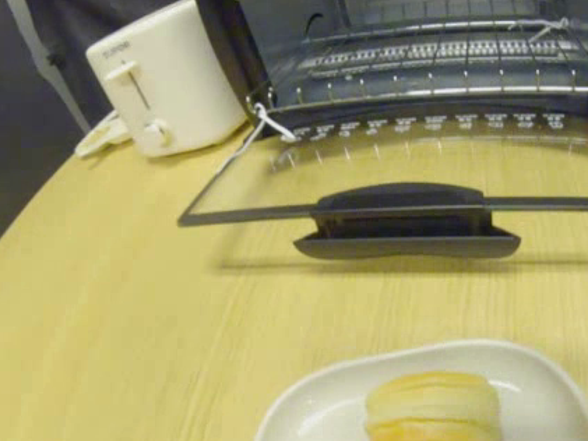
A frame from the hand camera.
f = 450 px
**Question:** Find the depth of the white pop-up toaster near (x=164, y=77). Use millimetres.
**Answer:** 363 millimetres

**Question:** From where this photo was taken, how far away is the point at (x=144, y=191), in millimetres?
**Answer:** 432 millimetres

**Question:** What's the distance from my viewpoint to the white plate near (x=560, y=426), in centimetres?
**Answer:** 13.8 centimetres

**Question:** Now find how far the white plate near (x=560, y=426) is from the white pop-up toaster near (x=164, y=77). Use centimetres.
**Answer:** 39.8 centimetres

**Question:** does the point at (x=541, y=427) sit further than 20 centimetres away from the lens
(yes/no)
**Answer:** no

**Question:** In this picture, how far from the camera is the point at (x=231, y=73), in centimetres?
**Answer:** 33.3 centimetres

